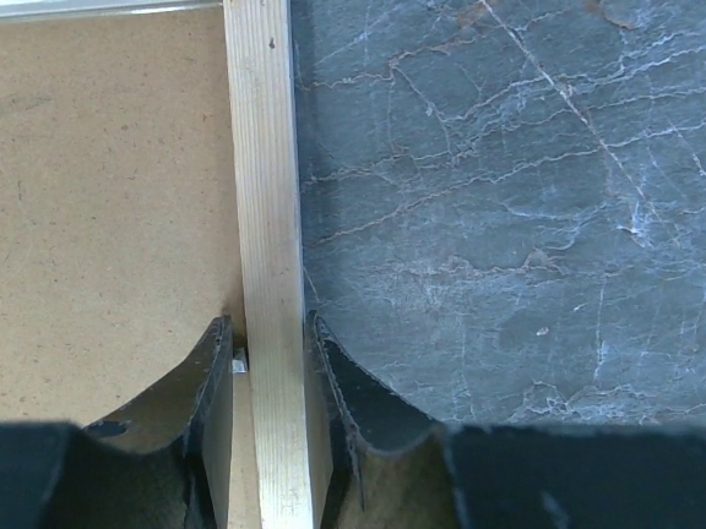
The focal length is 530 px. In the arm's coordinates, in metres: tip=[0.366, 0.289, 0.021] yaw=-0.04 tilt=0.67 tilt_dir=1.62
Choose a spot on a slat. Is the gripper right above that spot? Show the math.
Slat: at (270, 288)
Where the gripper would land: (271, 326)
Gap right in the picture ~ 0.000 m
Gap up in the picture ~ 0.012 m
Picture right, in the arm's axes = (cos(yaw), sin(yaw)) = (cos(-0.04), sin(-0.04)) = (0.999, -0.040)
Picture up, in the arm's axes = (-sin(yaw), cos(yaw)) = (0.040, 0.999)
Move = gap right * picture right + gap up * picture up = 0.000 * (0.999, -0.040) + 0.012 * (0.040, 0.999) = (0.000, 0.012) m
New position = tip + move = (0.366, 0.289) + (0.000, 0.012) = (0.366, 0.301) m
Distance to move = sqrt(0.000**2 + 0.012**2) = 0.012 m
Lined up (within 0.02 m)? 0.012 < 0.02, so yes
